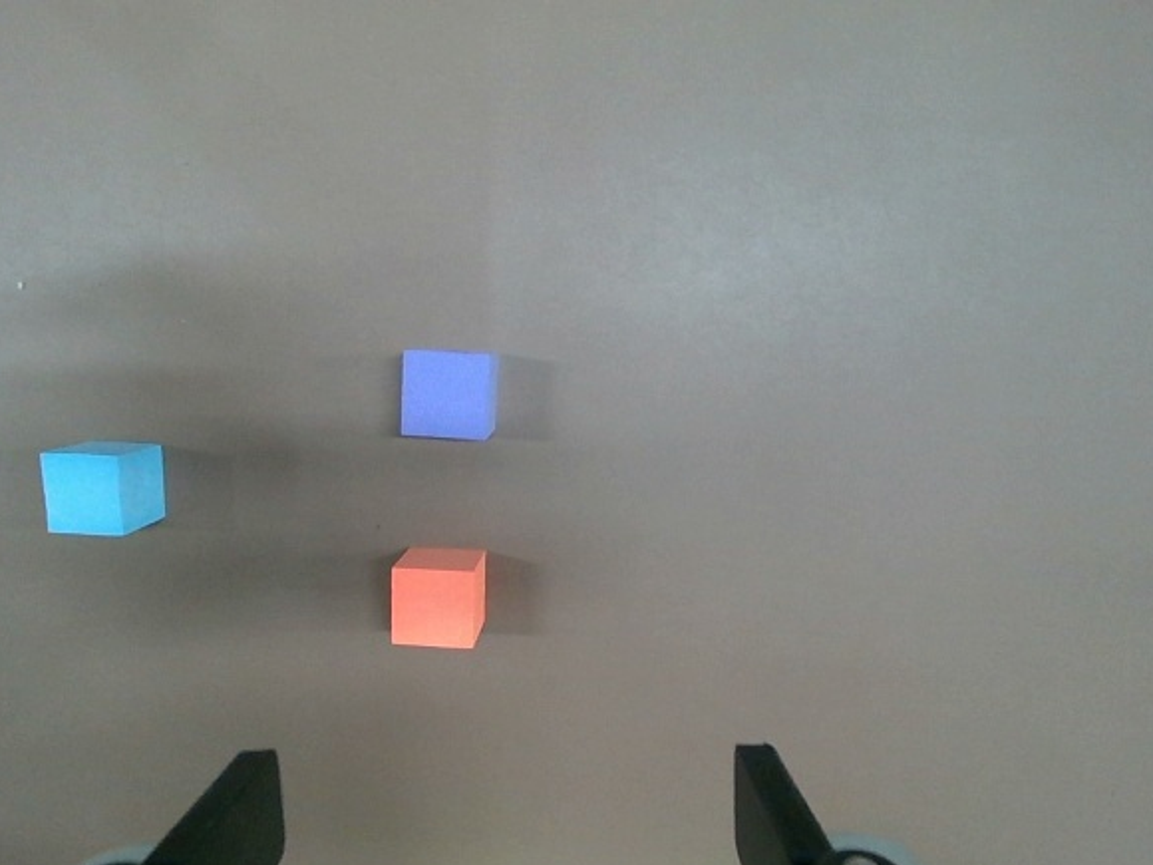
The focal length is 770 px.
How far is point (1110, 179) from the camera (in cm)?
54.2
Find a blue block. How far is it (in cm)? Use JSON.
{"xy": [102, 486], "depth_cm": 55.8}
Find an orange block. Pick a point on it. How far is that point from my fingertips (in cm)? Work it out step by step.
Where the fingertips would meet: at (508, 760), depth: about 16.4 cm
Orange block: at (438, 581), depth: about 56.3 cm
Forward = object depth - fingertip depth = 56.3 - 16.4 = 39.9 cm
Right of the fingertips: about -7.8 cm
Down from the fingertips: about 1.4 cm
Distance = sqrt(forward^2 + right^2 + down^2) = sqrt(39.9^2 + (-7.8)^2 + 1.4^2) = 40.7 cm
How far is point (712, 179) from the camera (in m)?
0.556
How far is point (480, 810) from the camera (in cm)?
66.7
